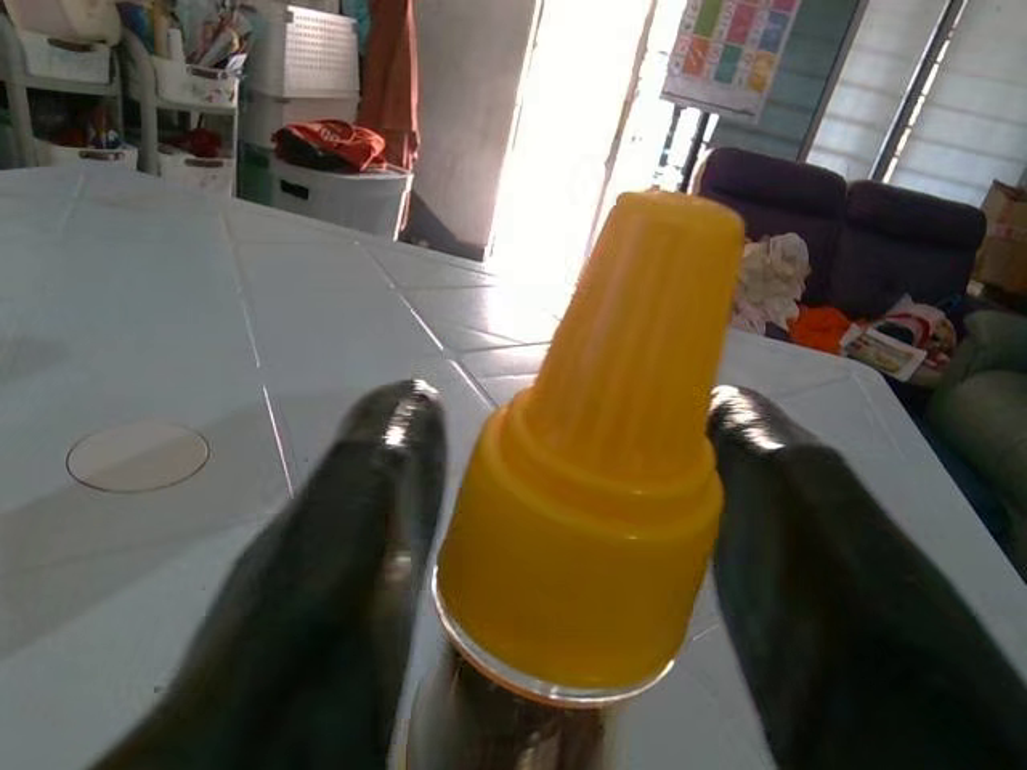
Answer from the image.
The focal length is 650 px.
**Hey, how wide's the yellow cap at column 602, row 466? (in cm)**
2.4

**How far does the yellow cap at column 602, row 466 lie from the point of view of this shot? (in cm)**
6.5

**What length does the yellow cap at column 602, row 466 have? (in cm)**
5.3

